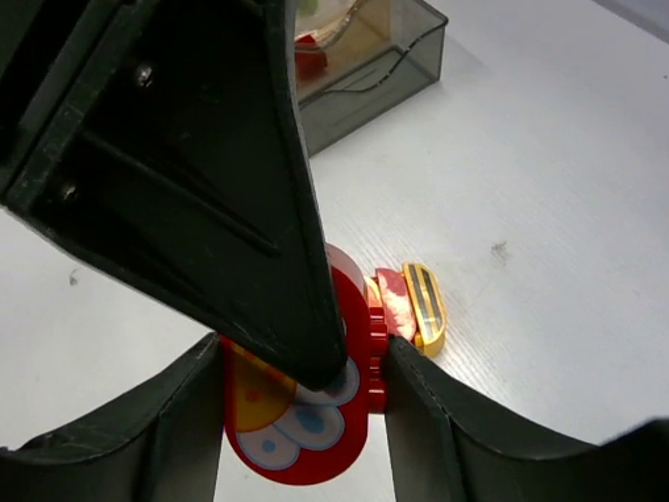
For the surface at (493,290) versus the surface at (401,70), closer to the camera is the surface at (493,290).
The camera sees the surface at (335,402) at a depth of 13.1 centimetres.
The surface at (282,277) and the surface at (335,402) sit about 3.7 centimetres from each other.
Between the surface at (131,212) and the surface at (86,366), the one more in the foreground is the surface at (131,212).
